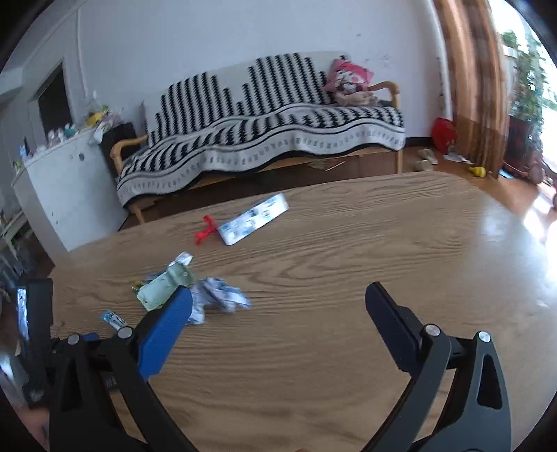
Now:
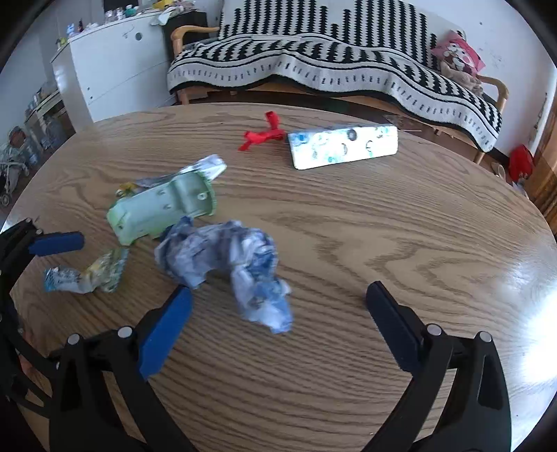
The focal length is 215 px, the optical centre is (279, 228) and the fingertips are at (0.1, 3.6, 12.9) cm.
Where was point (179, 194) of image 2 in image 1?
[172, 277]
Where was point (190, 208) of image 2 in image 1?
[180, 283]
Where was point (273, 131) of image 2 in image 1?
[211, 227]
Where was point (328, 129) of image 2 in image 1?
[238, 216]
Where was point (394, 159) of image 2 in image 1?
[287, 213]
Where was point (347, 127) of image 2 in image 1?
[250, 209]
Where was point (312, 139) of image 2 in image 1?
[231, 225]
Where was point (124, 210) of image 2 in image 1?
[143, 294]
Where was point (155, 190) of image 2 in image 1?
[158, 279]
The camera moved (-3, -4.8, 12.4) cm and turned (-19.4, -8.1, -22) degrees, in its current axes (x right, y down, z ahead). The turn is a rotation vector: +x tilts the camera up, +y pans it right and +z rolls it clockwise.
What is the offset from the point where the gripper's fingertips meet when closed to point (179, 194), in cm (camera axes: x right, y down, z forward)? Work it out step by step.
In image 1: (172, 277)
Lens distortion: too large to triangulate
Depth by eye: about 13.8 cm
Right of the camera: about -7.0 cm
Down from the camera: about -2.4 cm
From the fingertips = (right, down, depth) - fingertips = (-7.0, -2.4, 13.8) - (0.1, 3.6, 12.9) = (-7.1, -6.0, 0.9) cm
Between the fingers? no
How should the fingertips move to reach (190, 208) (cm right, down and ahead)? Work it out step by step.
In image 1: (180, 283)
Lens distortion: too large to triangulate
Depth by eye: about 14.4 cm
Right of the camera: about -6.4 cm
Down from the camera: about -1.4 cm
From the fingertips = (right, down, depth) - fingertips = (-6.4, -1.4, 14.4) - (0.1, 3.6, 12.9) = (-6.5, -5.0, 1.5) cm
Between the fingers? no
